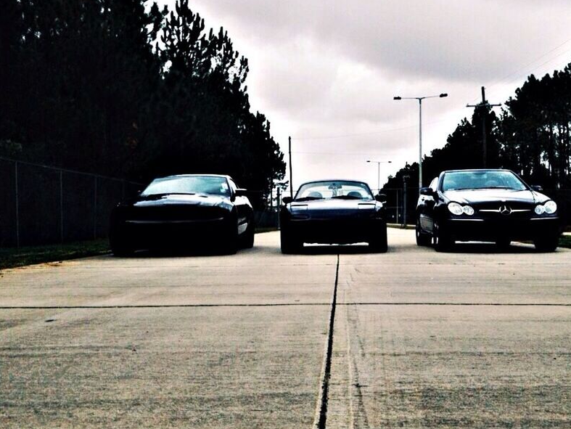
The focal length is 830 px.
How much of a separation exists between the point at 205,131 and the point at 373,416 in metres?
27.4

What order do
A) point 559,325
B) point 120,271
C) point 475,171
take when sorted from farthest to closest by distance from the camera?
point 475,171 → point 120,271 → point 559,325

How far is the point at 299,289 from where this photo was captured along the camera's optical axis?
292 inches

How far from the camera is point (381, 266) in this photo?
10617 mm

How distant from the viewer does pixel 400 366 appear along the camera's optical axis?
12.9 ft

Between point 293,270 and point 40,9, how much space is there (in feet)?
52.3

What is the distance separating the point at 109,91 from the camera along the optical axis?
23.3 metres

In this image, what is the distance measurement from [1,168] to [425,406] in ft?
49.3

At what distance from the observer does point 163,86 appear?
85.8ft

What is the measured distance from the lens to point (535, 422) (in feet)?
9.58

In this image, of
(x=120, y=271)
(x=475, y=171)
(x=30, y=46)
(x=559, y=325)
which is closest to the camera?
(x=559, y=325)

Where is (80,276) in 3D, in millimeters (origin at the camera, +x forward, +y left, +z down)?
(9276, 2290, 687)

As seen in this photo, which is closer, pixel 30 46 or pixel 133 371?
pixel 133 371

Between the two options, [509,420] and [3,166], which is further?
[3,166]

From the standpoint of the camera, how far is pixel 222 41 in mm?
47801

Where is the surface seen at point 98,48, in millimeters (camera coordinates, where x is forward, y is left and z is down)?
(23042, 5207, -4622)

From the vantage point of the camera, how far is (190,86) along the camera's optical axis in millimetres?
32564

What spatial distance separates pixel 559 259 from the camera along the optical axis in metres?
11.6

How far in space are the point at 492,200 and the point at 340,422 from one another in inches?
438

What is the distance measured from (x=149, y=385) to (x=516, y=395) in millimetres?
1513

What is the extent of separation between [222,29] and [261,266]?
1562 inches

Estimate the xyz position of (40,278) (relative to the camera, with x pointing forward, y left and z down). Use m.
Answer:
(8.98, 2.65, 0.69)
